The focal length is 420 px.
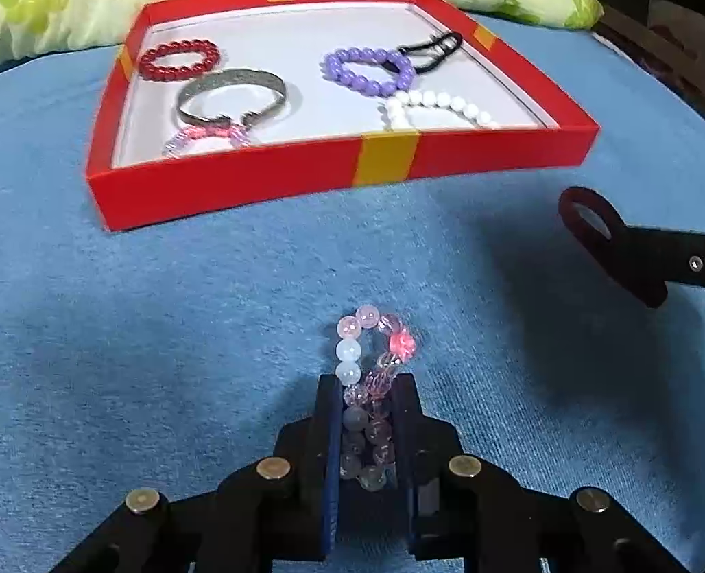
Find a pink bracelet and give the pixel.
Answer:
(206,137)

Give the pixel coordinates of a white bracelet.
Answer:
(440, 110)

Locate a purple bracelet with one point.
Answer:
(366,71)

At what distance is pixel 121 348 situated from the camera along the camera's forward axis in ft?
0.433

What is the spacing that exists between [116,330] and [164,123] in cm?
12.7

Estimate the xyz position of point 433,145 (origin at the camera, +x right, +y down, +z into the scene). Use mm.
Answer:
(36, -63, 178)

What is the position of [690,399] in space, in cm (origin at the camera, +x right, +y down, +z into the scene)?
(15.2, 5.2, 14.0)

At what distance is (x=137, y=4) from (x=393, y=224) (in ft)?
1.067

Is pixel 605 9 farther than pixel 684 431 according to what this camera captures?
Yes

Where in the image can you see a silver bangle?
[232,92]

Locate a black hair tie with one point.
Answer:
[433,48]

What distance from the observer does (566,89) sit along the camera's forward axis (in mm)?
303

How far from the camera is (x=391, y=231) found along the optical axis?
0.173m

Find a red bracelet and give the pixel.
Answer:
(178,57)

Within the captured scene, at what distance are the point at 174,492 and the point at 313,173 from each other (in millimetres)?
132

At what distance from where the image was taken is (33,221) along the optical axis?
16.2 cm

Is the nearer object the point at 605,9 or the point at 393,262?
the point at 393,262

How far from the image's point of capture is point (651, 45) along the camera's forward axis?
0.575 meters

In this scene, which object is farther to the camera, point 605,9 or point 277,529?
point 605,9

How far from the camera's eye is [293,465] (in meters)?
0.081

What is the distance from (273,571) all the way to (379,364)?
0.074 meters

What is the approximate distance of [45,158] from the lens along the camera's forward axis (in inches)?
7.49

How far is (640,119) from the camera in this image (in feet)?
0.978
